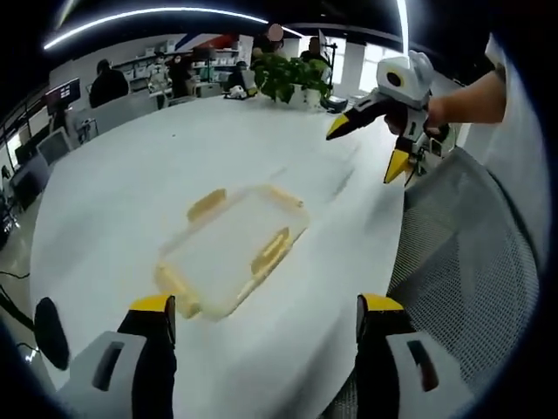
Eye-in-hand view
> how far away is point [317, 271] from the white counter near [131, 192]
A: 33 cm
B: 60 cm
A
> checking depth order, point [210, 123] or the white counter near [131, 192] nearer the camera?
A: the white counter near [131, 192]
B: point [210, 123]
A
> Any idea how far point [348, 61] is from point [272, 355]?
A: 220 cm
B: 567 cm
C: 354 cm
B
